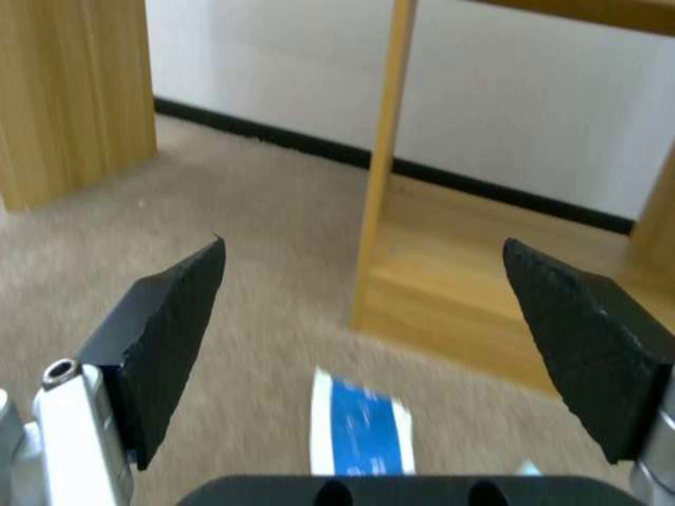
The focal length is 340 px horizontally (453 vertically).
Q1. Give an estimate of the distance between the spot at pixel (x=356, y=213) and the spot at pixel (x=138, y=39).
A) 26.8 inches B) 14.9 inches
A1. A

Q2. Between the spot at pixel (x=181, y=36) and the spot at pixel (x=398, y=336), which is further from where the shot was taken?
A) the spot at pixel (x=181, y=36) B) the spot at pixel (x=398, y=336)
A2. A

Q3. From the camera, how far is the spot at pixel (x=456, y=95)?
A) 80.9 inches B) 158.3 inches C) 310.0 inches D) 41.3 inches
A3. D

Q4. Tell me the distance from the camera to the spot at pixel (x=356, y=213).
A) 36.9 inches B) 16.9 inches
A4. A

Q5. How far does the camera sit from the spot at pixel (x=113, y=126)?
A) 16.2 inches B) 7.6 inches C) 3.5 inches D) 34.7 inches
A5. D

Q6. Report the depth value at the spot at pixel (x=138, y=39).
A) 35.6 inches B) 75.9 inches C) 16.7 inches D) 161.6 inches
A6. A

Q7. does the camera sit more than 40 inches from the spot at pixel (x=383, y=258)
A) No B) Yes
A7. A

